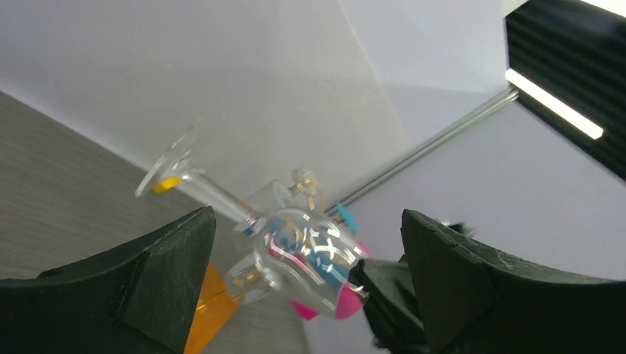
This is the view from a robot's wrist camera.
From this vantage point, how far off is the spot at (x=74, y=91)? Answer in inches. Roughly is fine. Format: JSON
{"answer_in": 24}
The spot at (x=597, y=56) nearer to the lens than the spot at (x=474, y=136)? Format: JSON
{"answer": false}
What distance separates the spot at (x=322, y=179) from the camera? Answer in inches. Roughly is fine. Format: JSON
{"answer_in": 41}
